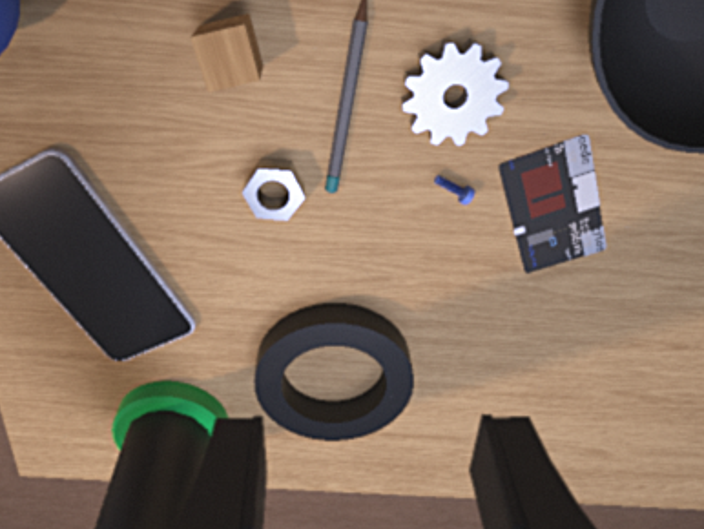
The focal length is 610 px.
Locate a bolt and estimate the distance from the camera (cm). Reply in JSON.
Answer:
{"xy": [456, 190], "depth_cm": 37.8}

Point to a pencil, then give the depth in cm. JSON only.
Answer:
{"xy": [347, 95], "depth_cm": 34.4}

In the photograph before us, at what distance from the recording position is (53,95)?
34.2cm

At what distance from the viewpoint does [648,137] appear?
0.32m

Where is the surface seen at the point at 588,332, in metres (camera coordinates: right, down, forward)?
(0.170, 0.050, 0.455)

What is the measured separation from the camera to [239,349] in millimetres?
449

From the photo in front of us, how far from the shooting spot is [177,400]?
449 millimetres

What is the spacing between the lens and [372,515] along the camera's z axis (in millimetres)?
1697

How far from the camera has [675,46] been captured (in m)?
0.34

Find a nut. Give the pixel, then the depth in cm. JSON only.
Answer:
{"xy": [270, 203], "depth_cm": 37.7}

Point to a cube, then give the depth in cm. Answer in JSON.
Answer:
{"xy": [228, 53], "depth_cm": 30.8}

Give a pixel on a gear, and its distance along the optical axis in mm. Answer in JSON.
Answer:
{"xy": [445, 75], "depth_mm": 335}

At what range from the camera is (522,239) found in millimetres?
408

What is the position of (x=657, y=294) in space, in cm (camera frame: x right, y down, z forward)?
(21.1, 2.1, 43.9)

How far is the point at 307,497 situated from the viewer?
1644 millimetres

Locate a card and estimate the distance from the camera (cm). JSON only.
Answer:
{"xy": [553, 203], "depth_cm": 39.5}
